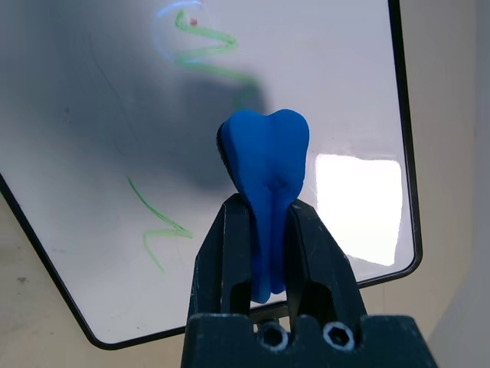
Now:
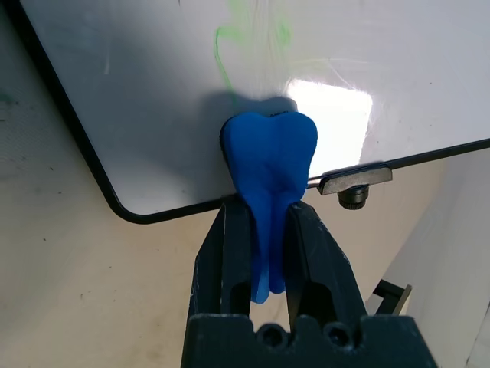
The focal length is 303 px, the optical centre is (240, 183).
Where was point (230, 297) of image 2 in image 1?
on the gripper
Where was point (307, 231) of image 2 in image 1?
on the gripper
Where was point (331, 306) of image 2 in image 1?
on the gripper
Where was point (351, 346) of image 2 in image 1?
on the gripper
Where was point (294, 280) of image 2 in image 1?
on the gripper
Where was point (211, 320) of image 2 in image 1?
on the gripper
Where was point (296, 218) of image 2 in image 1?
on the gripper
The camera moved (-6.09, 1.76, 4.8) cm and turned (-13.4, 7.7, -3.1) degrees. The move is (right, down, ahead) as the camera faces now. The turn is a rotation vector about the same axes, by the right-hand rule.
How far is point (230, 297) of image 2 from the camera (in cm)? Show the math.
In image 1: it moves with the camera, so can't triangulate
Depth by eye ≈ 7.2 cm
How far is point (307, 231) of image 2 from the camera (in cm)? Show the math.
In image 1: it moves with the camera, so can't triangulate
Depth by eye ≈ 9.3 cm
